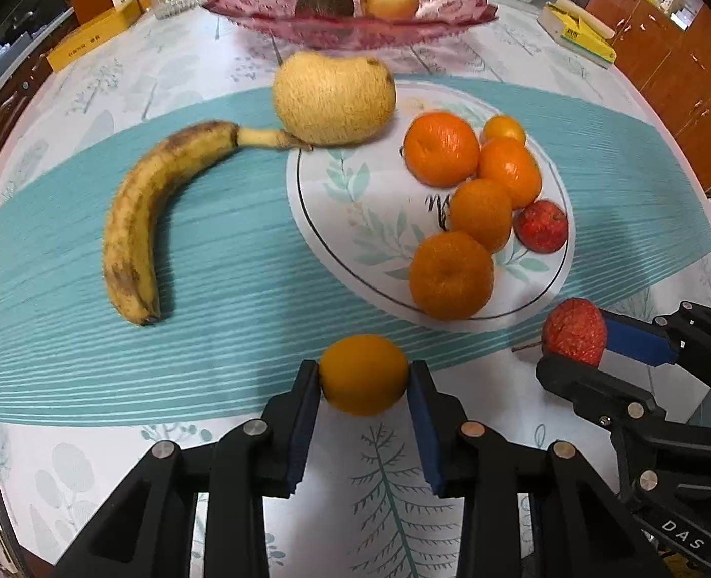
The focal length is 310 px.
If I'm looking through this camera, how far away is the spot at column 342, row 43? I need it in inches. Roughly 7 in.
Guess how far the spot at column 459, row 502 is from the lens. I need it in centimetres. The spot at column 459, row 502 sits about 12 cm away.
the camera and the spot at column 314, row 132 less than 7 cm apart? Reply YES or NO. NO
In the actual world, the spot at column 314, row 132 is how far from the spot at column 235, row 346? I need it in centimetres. Somewhere around 12 cm.
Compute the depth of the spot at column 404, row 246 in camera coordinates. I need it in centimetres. Its depth is about 17 cm.
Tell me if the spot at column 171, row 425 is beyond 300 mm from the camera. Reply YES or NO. NO
